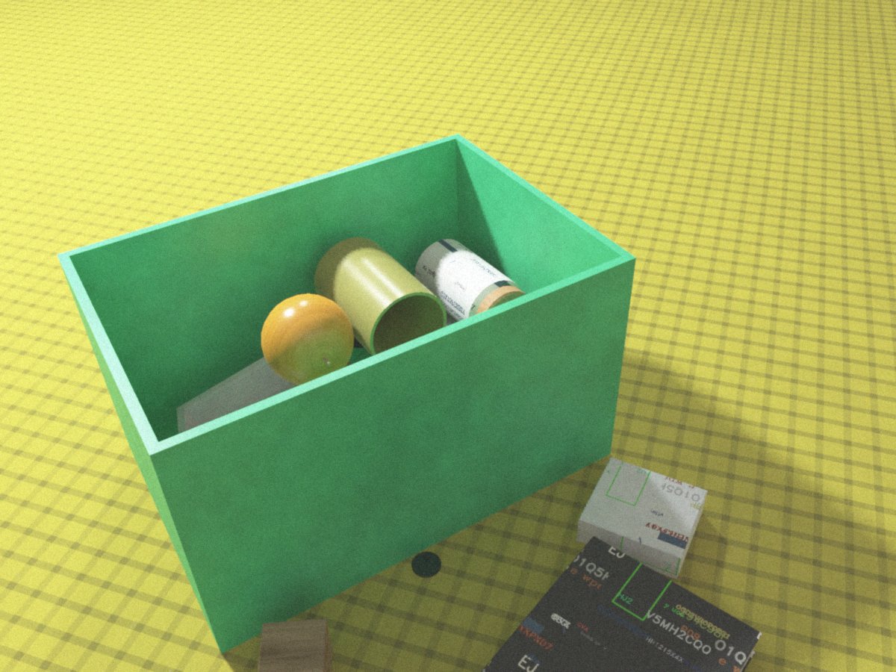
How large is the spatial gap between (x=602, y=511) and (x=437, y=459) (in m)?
0.15

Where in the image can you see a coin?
(426,564)

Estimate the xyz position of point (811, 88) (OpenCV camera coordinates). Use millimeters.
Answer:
(601, -409, 1420)

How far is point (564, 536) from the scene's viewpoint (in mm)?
730

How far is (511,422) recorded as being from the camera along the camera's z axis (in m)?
0.69

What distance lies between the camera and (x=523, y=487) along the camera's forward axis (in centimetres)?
75.3

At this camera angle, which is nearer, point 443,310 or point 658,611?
point 658,611

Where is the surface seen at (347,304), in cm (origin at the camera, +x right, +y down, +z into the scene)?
(-8.8, -2.8, 74.9)

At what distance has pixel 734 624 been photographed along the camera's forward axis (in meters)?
0.63

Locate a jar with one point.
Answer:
(463, 280)

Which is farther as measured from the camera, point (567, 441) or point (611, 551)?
point (567, 441)

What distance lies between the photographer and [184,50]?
1.64 m

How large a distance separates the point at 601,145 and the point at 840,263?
1.316ft

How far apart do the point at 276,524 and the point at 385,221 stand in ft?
1.12

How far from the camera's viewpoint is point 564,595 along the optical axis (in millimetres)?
655

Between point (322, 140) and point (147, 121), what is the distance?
30.6 cm

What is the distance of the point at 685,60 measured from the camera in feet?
5.01

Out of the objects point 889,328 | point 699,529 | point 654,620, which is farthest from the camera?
point 889,328

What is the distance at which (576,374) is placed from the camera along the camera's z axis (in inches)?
27.70
